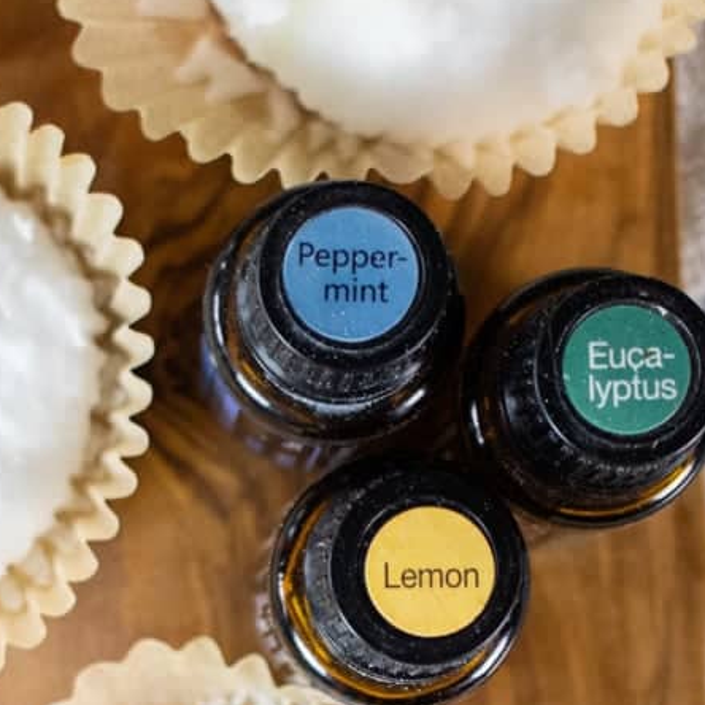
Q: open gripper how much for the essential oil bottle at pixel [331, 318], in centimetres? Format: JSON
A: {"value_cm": 2.9}
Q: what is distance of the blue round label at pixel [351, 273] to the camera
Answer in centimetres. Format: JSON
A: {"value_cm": 19.9}
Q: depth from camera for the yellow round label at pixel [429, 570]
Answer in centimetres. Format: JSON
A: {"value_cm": 19.8}
